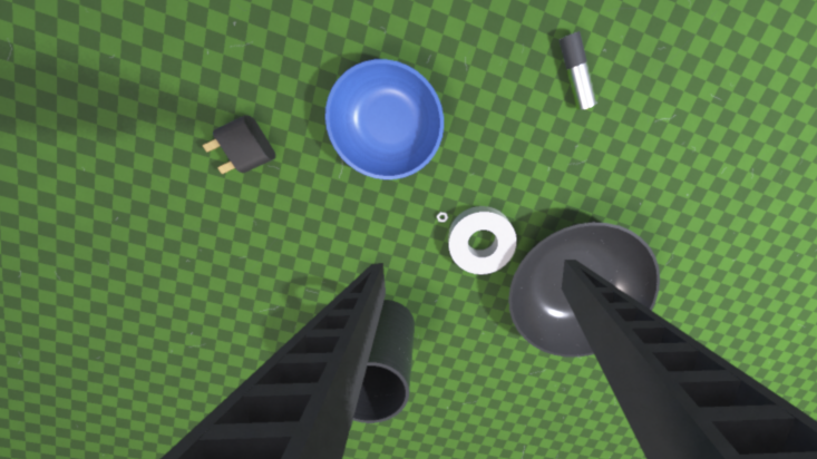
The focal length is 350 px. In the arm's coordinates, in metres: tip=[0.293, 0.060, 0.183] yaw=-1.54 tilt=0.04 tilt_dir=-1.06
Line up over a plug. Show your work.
Plug: at (242, 145)
Where the gripper would land: (450, 168)
Offset right in the picture ≈ -0.184 m
Offset up in the picture ≈ 0.030 m
Picture right, in the arm's axes = (cos(yaw), sin(yaw)) = (cos(-1.54), sin(-1.54)) = (0.031, -1.000)
Picture up, in the arm's axes = (-sin(yaw), cos(yaw)) = (1.000, 0.031)
Move = offset right · picture right + offset up · picture up = -0.184 · (0.031, -1.000) + 0.030 · (1.000, 0.031) = (0.024, 0.185) m
Target = tip + move = (0.293, 0.060) + (0.024, 0.185) = (0.317, 0.245) m
Distance to move = √(0.024² + 0.185²) = 0.187 m
Lined up to begin with (within 0.02 m)? 0.187 ≥ 0.02, so no
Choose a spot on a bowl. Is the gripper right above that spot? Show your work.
Bowl: at (385, 119)
Where the gripper would land: (450, 168)
Offset right in the picture ≈ -0.061 m
Offset up in the picture ≈ 0.049 m
Picture right, in the arm's axes = (cos(yaw), sin(yaw)) = (cos(-1.54), sin(-1.54)) = (0.031, -1.000)
Picture up, in the arm's axes = (-sin(yaw), cos(yaw)) = (1.000, 0.031)
Move = offset right · picture right + offset up · picture up = -0.061 · (0.031, -1.000) + 0.049 · (1.000, 0.031) = (0.047, 0.063) m
Target = tip + move = (0.293, 0.060) + (0.047, 0.063) = (0.340, 0.123) m
Distance to move = √(0.047² + 0.063²) = 0.079 m
Lined up (within 0.02 m)? 0.079 ≥ 0.02, so no
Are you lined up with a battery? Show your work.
Battery: at (577, 70)
Where the gripper would land: (450, 168)
Offset right in the picture ≈ 0.114 m
Offset up in the picture ≈ 0.090 m
Picture right, in the arm's axes = (cos(yaw), sin(yaw)) = (cos(-1.54), sin(-1.54)) = (0.031, -1.000)
Picture up, in the arm's axes = (-sin(yaw), cos(yaw)) = (1.000, 0.031)
Move = offset right · picture right + offset up · picture up = 0.114 · (0.031, -1.000) + 0.090 · (1.000, 0.031) = (0.094, -0.111) m
Target = tip + move = (0.293, 0.060) + (0.094, -0.111) = (0.387, -0.051) m
Distance to move = √(0.094² + (-0.111)²) = 0.145 m
Lined up (within 0.02 m)? 0.145 ≥ 0.02, so no
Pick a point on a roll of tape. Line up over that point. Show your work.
Roll of tape: at (489, 254)
Where the gripper would land: (450, 168)
Offset right in the picture ≈ 0.038 m
Offset up in the picture ≈ -0.088 m
Picture right, in the arm's axes = (cos(yaw), sin(yaw)) = (cos(-1.54), sin(-1.54)) = (0.031, -1.000)
Picture up, in the arm's axes = (-sin(yaw), cos(yaw)) = (1.000, 0.031)
Move = offset right · picture right + offset up · picture up = 0.038 · (0.031, -1.000) + (-0.088) · (1.000, 0.031) = (-0.087, -0.041) m
Target = tip + move = (0.293, 0.060) + (-0.087, -0.041) = (0.206, 0.019) m
Distance to move = √((-0.087)² + (-0.041)²) = 0.096 m
Lined up to begin with (within 0.02 m)? 0.096 ≥ 0.02, so no
